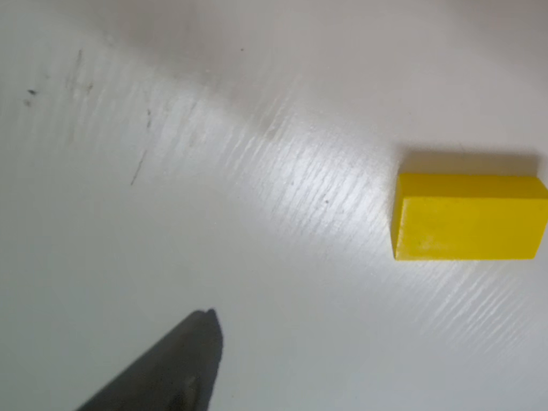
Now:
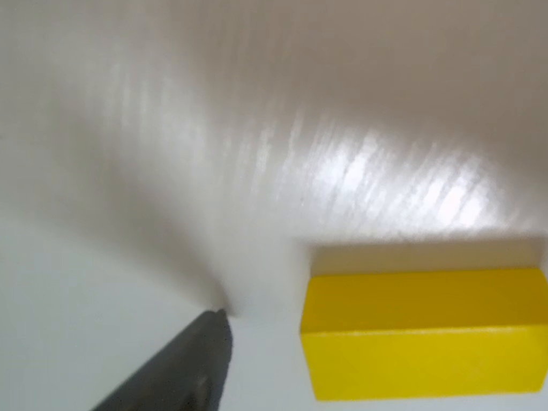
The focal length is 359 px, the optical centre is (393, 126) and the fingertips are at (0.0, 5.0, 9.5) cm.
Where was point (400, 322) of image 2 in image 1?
[461, 195]
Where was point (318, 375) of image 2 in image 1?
[406, 234]
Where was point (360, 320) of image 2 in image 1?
[439, 192]
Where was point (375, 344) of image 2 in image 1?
[444, 208]
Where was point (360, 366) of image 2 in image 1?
[433, 228]
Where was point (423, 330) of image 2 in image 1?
[475, 199]
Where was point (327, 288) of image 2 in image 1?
[412, 179]
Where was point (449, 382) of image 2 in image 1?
[483, 245]
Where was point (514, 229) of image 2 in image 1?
[524, 146]
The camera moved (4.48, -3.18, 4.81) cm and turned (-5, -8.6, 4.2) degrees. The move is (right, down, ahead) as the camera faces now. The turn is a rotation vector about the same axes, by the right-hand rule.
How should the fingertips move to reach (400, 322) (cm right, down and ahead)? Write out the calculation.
Same point in image 1: (461, 195)
Lens distortion: small
With the camera's turn undone = (461, 195) rotated by (5, 8.6, -4.2) degrees = (522, 158)
Disparity in y = 158 − 322 = -164 px
Pixels from centre = 158 − 126 = 32 px
Depth = (focal length × move down − pixels from centre × move ahead) / disparity = (359 × (-3.18) − 32 × 4.81) / (-164) = (-1141.62 − 153.92) / (-164) = -1295.54 / (-164) = 7.9 cm
Right of the camera ≈ 0.1 cm
Down from the camera ≈ 4.0 cm
From the fingertips = (right, down, depth) − fingertips = (0.1, 4.0, 7.9) − (0.0, 5.0, 9.5) = (0.1, -1.0, -1.6) cm
Is that point where the fingertips would close? maybe
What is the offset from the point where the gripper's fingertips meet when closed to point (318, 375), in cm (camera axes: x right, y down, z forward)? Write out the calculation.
Same point in image 1: (406, 234)
Lens distortion: small
With the camera's turn undone = (406, 234) rotated by (5, 8.6, -4.2) degrees = (467, 199)
Disparity in y = 199 − 375 = -176 px
Pixels from centre = 199 − 126 = 73 px
Depth = (focal length × move down − pixels from centre × move ahead) / disparity = (359 × (-3.18) − 73 × 4.81) / (-176) = (-1141.62 − 351.13) / (-176) = -1492.75 / (-176) = 8.5 cm
Right of the camera ≈ -1.8 cm
Down from the camera ≈ 5.5 cm
From the fingertips = (right, down, depth) − fingertips = (-1.8, 5.5, 8.5) − (0.0, 5.0, 9.5) = (-1.8, 0.5, -1.0) cm
Is that point where the fingertips would close? yes
